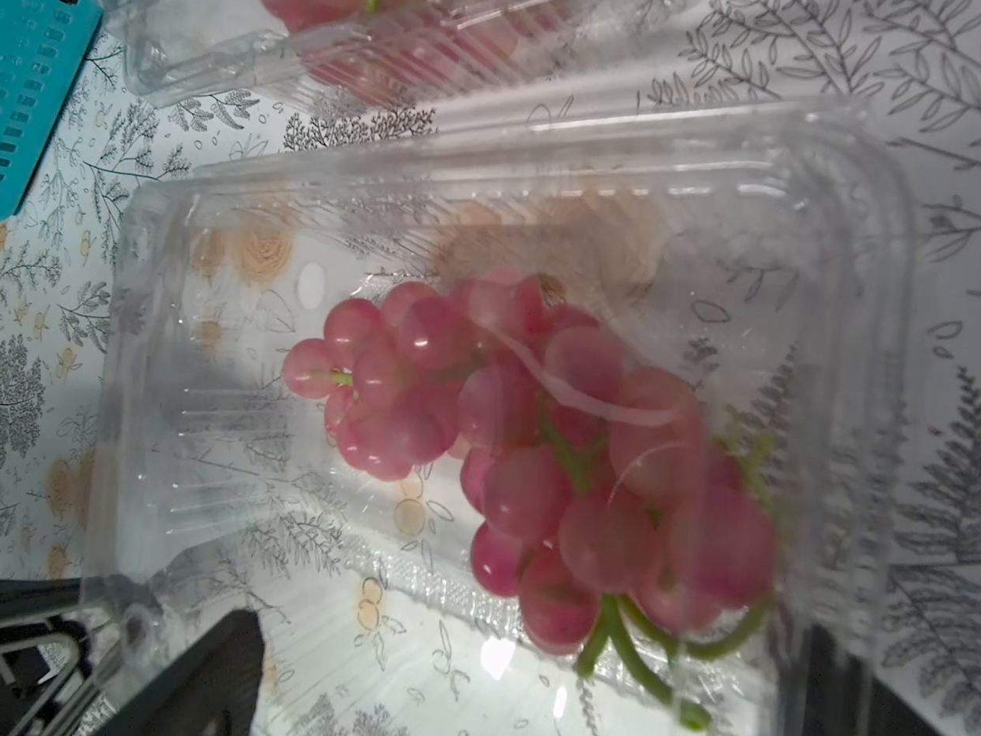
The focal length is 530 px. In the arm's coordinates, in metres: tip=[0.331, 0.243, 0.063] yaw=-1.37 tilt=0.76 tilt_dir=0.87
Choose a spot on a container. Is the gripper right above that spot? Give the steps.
Container: at (720, 227)
Where the gripper would land: (608, 563)
Offset right in the image ≈ 0.031 m
Offset up in the image ≈ 0.080 m
Image right, in the arm's axes = (cos(yaw), sin(yaw)) = (cos(-1.37), sin(-1.37)) = (0.199, -0.980)
Image up, in the arm's axes = (-sin(yaw), cos(yaw)) = (0.980, 0.199)
Move = offset right · image right + offset up · image up = 0.031 · (0.199, -0.980) + 0.080 · (0.980, 0.199) = (0.085, -0.014) m
New position = tip + move = (0.331, 0.243) + (0.085, -0.014) = (0.416, 0.229) m
Distance to move = √(0.085² + (-0.014)²) = 0.086 m
Lined up (within 0.02 m)? 0.086 ≥ 0.02, so no
